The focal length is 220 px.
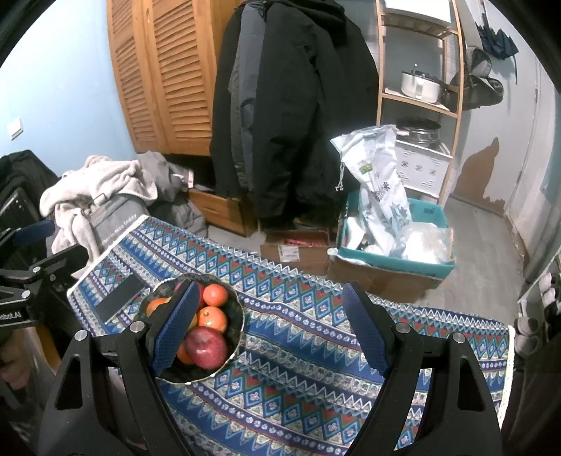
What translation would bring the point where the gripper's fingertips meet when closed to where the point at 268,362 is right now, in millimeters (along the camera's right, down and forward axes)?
(-7, 188, 181)

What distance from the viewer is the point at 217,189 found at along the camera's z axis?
778mm

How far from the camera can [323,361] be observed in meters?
0.317

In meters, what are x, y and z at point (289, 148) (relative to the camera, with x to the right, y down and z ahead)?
(0.048, -0.211, 0.553)

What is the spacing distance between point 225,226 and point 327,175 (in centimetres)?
63.2

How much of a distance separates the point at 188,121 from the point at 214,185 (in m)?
0.409

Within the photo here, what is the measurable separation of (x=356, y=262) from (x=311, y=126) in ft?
1.281

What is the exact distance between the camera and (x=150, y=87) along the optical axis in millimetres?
707

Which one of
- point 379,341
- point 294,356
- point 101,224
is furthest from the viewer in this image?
point 101,224

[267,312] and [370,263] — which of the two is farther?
[370,263]

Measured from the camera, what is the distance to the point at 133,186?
0.608 metres

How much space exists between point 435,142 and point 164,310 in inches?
35.64

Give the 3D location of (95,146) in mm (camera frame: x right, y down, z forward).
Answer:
(-973, -447, 839)

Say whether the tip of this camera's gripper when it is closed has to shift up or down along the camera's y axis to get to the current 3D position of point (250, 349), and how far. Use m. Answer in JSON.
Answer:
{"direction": "down", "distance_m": 0.174}

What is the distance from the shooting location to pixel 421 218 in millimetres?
622

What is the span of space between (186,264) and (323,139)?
1.628 feet

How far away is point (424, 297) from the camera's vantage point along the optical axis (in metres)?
0.721

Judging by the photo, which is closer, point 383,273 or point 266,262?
point 266,262

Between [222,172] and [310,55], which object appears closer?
[310,55]

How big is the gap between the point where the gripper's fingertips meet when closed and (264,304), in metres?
0.308

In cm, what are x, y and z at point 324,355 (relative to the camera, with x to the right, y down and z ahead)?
(9.4, 22.6, 32.5)

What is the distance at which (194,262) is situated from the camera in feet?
1.685

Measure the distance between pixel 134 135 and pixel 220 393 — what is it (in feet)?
4.245

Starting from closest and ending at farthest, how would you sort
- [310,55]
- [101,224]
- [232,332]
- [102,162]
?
[232,332] → [310,55] → [101,224] → [102,162]

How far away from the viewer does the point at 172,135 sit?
2.789ft

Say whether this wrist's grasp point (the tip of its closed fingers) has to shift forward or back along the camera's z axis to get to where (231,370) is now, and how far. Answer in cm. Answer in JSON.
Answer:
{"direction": "forward", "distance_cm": 17.4}

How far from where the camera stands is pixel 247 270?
47.5 centimetres
